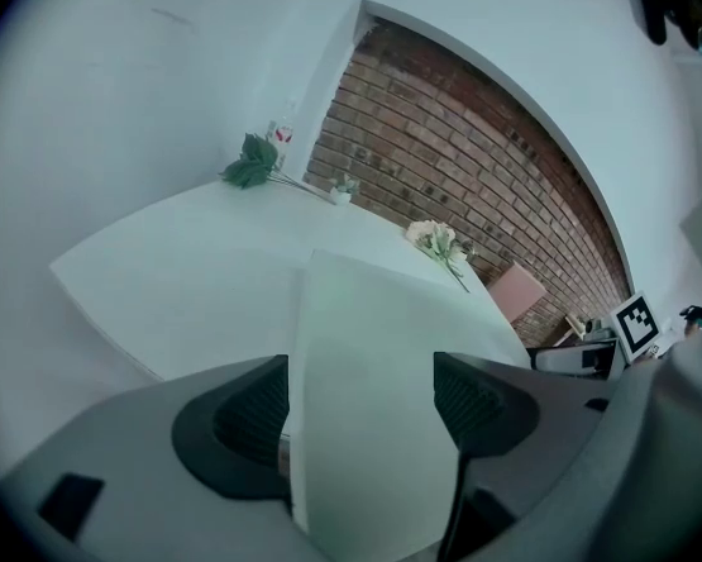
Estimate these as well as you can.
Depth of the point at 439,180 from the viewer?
The camera is 68.7 cm from the point at 439,180.
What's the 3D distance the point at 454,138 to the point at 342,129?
Around 45.2 cm, point to point.
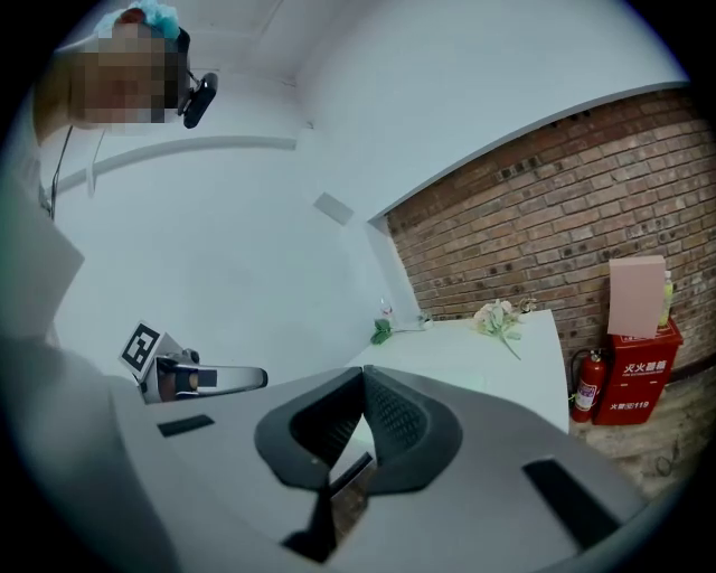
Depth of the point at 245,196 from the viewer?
The camera is 72.2 cm from the point at 245,196.
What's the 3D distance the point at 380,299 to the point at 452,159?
Around 77.9 cm, point to point.
